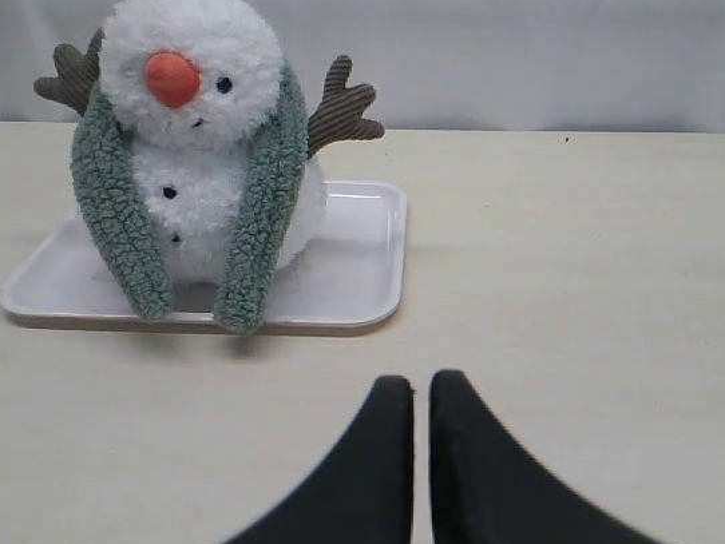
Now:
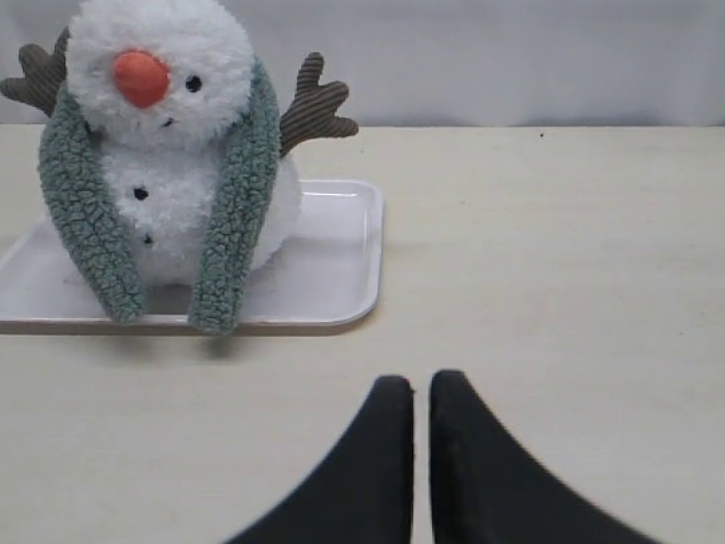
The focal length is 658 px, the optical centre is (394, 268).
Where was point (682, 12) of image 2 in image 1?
[712, 18]
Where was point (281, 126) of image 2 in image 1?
[309, 128]
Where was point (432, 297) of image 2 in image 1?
[455, 300]
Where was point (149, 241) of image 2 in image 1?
[177, 239]
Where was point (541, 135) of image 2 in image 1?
[566, 140]
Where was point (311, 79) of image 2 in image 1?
[338, 82]
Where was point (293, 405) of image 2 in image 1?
[316, 405]
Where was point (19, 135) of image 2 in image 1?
[50, 133]
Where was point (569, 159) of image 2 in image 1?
[594, 165]
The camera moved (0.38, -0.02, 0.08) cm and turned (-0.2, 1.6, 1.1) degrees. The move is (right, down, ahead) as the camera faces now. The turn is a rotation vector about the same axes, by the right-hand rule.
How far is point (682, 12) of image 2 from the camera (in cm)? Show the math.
In image 1: (712, 18)
Lens distortion: small
Without the rotation = (712, 18) rotated by (0.2, -1.6, -1.1) degrees = (685, 13)
Shift in x = 685 - 682 = 3 px, too small to triangulate
Estimated depth: about 63.2 cm
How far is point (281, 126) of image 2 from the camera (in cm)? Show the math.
In image 1: (309, 128)
Lens distortion: small
Without the rotation = (309, 128) rotated by (0.2, -1.6, -1.1) degrees = (287, 127)
Shift in x = 287 - 281 = 6 px, too small to triangulate
Estimated depth: about 42.0 cm
